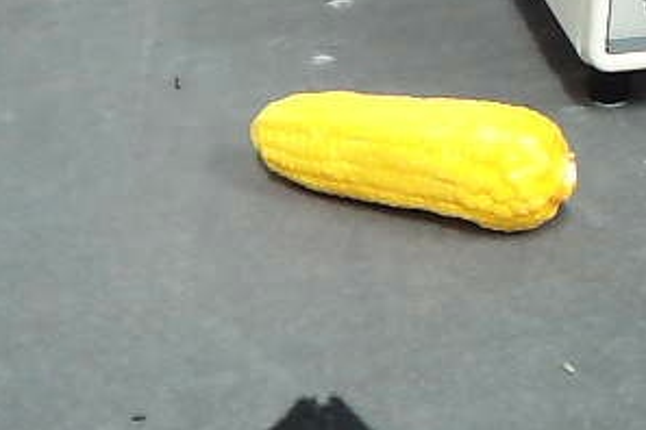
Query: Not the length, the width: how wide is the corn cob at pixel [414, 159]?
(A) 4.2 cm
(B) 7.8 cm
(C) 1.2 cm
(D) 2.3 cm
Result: A
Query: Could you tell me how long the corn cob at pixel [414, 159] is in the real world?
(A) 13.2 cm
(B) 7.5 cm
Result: A
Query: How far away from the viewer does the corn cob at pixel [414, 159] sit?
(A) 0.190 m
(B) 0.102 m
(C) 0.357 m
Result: C
